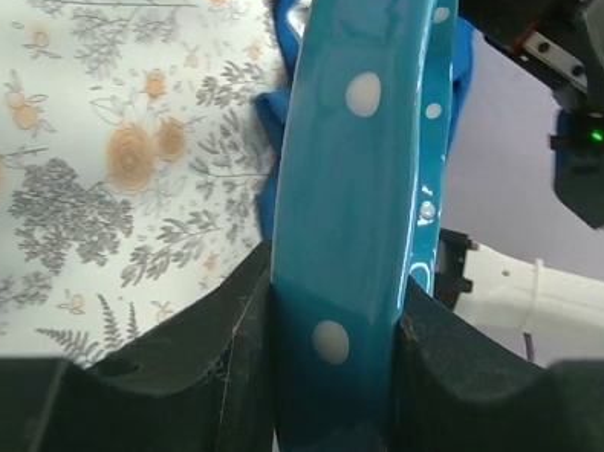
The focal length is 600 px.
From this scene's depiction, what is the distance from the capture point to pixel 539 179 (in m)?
0.78

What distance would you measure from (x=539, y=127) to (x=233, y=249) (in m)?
0.48

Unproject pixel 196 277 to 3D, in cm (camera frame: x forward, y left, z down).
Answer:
(43.3, 7.4, 3.6)

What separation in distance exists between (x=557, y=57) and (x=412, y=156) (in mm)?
206

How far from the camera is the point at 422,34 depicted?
3.87 inches

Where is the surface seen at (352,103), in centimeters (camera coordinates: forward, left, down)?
(10.1, -0.9, -2.1)

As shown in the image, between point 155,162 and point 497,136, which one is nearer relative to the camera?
point 155,162

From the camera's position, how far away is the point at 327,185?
0.343ft

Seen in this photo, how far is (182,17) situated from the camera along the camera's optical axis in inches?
16.19

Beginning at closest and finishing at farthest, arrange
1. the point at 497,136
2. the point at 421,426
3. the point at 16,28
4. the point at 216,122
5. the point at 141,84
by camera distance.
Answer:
the point at 421,426
the point at 16,28
the point at 141,84
the point at 216,122
the point at 497,136

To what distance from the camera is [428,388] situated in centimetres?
6.3

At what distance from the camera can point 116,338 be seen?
362 millimetres

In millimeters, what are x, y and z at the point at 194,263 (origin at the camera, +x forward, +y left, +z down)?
(431, 75, 26)

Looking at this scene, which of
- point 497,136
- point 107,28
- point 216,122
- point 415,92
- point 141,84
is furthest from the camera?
point 497,136

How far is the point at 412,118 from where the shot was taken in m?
0.10

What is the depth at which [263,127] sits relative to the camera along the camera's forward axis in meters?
0.51

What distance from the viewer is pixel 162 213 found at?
0.40 m

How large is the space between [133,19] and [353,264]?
1.038 feet

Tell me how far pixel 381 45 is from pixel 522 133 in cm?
72.8

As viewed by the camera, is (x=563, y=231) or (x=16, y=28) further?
(x=563, y=231)

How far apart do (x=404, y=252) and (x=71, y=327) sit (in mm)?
275

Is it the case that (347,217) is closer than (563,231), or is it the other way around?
(347,217)

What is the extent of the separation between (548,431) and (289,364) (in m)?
0.08
